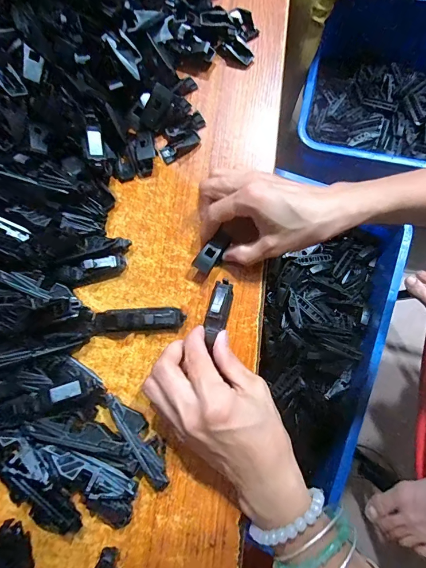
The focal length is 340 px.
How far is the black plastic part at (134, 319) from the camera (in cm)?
29.5
